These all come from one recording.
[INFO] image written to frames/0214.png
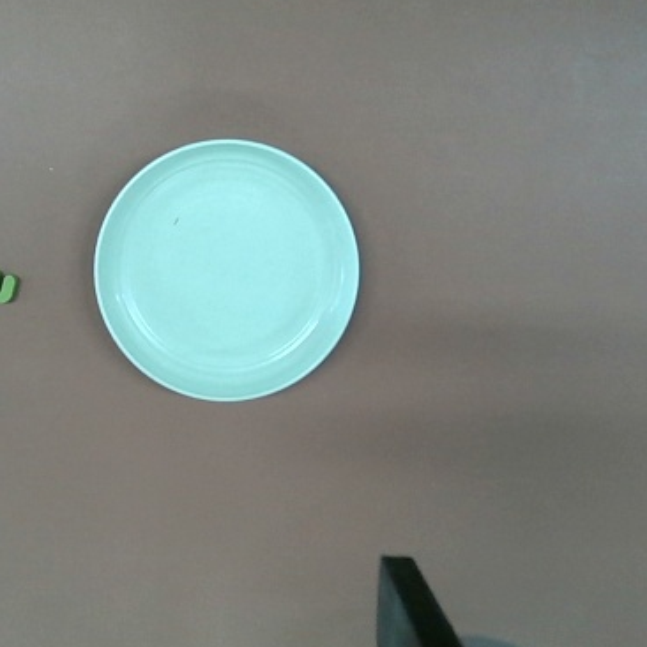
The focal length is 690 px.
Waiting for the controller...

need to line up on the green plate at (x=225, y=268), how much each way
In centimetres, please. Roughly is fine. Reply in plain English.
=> Aiming the tool tip at the green plate at (x=225, y=268) without moving forward requires 1 centimeter right and 6 centimeters up.
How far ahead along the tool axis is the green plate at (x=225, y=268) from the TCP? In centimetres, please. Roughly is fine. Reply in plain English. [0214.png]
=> The approach depth from the fingertips to the green plate at (x=225, y=268) is about 38 centimeters.
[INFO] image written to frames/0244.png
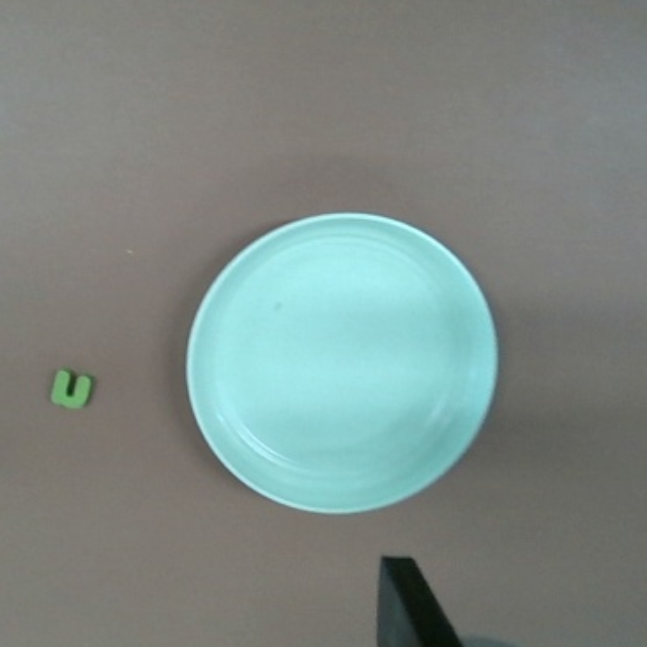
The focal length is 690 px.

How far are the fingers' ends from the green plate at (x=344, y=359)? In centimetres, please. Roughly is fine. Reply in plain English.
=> The green plate at (x=344, y=359) is located 31 centimeters from the end effector's fingertips.
